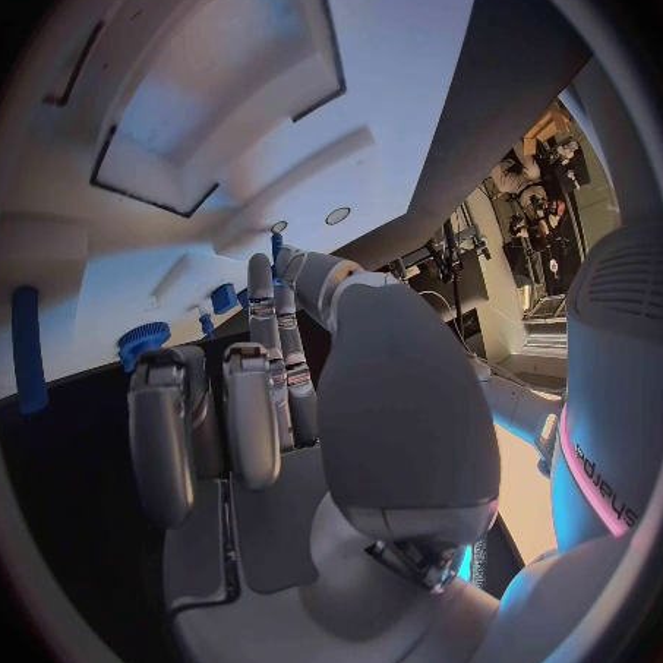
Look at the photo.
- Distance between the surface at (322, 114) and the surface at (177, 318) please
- Approximately 21.7 cm.
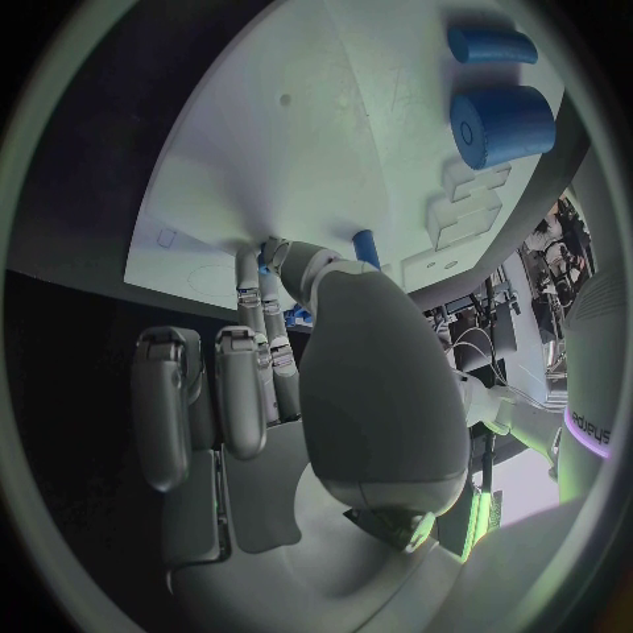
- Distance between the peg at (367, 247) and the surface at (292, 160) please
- Approximately 7.3 cm.
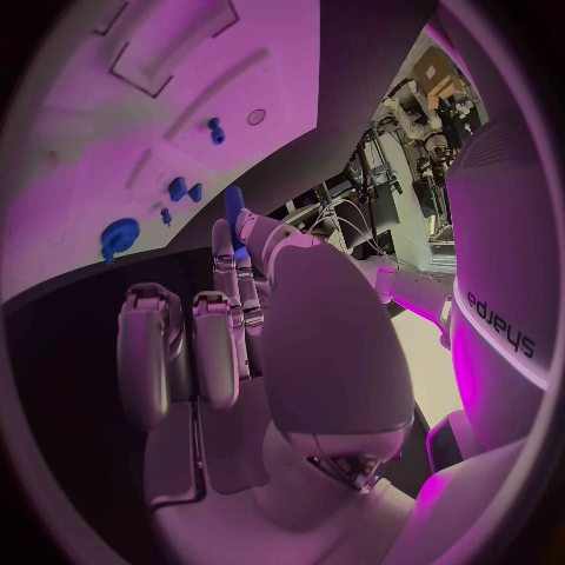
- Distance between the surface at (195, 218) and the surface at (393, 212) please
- Approximately 164.4 cm.
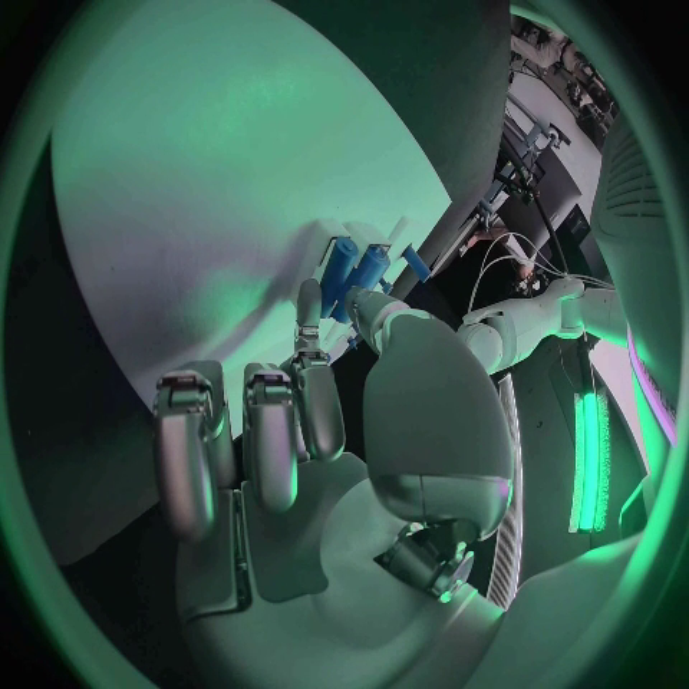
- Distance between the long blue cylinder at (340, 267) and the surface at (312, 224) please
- Approximately 2.7 cm.
